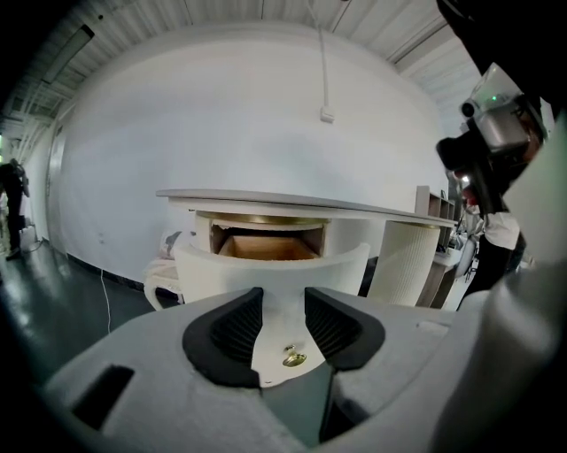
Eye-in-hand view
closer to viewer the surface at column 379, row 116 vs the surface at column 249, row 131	surface at column 249, row 131
